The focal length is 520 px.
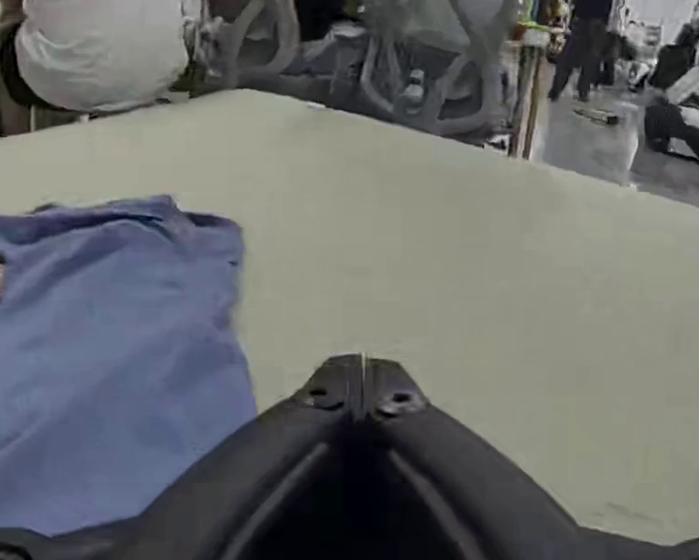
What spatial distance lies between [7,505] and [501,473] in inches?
12.83

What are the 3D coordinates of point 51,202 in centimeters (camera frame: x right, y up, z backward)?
(-40.0, 8.2, -61.9)

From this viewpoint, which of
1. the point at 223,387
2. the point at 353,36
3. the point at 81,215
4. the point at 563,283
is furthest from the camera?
the point at 353,36

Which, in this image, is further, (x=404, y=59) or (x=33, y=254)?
(x=404, y=59)

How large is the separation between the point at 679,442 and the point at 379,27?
1.353 metres

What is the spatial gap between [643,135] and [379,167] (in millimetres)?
3491

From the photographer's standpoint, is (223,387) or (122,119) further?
(122,119)

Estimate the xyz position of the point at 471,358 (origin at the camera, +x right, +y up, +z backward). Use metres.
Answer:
(0.111, -0.076, -0.478)

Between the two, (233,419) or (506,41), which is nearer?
(233,419)

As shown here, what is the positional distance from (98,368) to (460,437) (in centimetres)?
36.4

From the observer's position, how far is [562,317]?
0.548m

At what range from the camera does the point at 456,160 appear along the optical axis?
992mm

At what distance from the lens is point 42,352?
381 mm

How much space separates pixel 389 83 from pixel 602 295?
3.564 ft

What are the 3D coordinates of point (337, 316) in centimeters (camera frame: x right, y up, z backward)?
(-1.2, -3.7, -51.2)

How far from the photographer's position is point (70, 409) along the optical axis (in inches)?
13.26

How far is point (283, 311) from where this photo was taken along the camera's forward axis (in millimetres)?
507

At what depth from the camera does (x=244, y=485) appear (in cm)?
7.7

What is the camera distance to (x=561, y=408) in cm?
42.5

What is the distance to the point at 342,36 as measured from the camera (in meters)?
1.583

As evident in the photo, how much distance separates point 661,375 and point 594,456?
149mm

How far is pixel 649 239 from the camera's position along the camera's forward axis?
74.5 centimetres

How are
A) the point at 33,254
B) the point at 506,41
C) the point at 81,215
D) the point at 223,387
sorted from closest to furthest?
the point at 223,387
the point at 33,254
the point at 81,215
the point at 506,41
